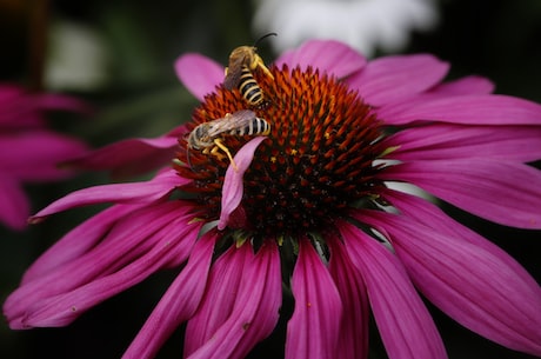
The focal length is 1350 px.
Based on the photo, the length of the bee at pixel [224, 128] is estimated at 1.2 cm.
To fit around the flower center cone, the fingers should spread 3.2 cm.
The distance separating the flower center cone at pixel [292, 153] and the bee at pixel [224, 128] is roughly 1.3 cm.
